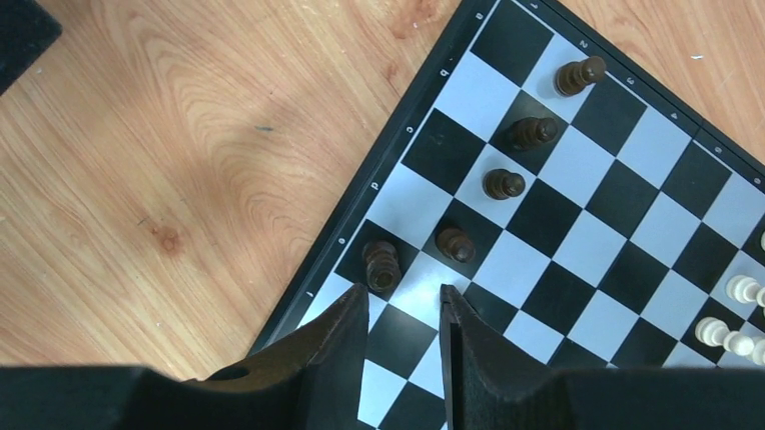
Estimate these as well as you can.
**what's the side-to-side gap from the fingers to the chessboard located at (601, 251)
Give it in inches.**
4.1 right

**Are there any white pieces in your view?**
Yes, some white pieces are at the right side of the view.

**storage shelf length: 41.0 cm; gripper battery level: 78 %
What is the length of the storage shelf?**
The storage shelf is 41.0 cm long.

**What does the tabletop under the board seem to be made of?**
It seems to be made of wood or a wood-look laminate.

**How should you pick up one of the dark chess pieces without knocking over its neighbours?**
Grip gently and lift straight up.

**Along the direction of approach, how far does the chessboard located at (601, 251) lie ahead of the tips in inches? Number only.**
2.5

